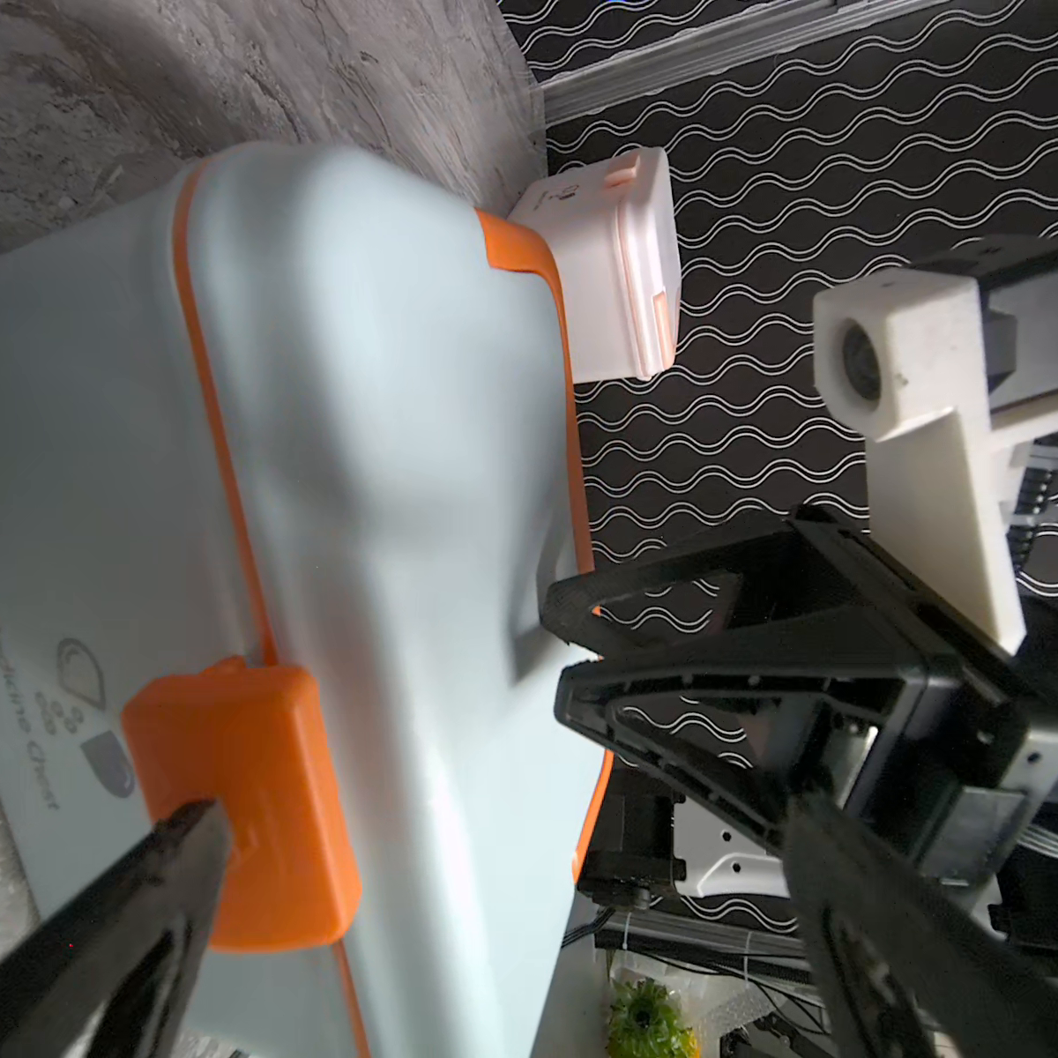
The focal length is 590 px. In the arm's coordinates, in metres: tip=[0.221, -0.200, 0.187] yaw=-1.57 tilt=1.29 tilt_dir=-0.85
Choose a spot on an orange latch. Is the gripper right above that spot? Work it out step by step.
Orange latch: pixel (246, 797)
Going straight down, the gripper lands at: (325, 813)
Gap right in the picture ≈ -0.009 m
Gap up in the picture ≈ 0.003 m
Picture right, in the arm's axes = (cos(yaw), sin(yaw)) = (cos(-1.57), sin(-1.57)) = (0.001, -1.000)
Picture up, in the arm's axes = (-sin(yaw), cos(yaw)) = (1.000, 0.001)
Move = gap right × picture right + gap up × picture up = -0.009 × (0.001, -1.000) + 0.003 × (1.000, 0.001) = (0.003, 0.009) m
Target = tip + move = (0.221, -0.200) + (0.003, 0.009) = (0.224, -0.191) m
Length of the move = √(0.003² + 0.009²) = 0.009 m
Lined up (within 0.02 m)? 0.009 < 0.02, so yes
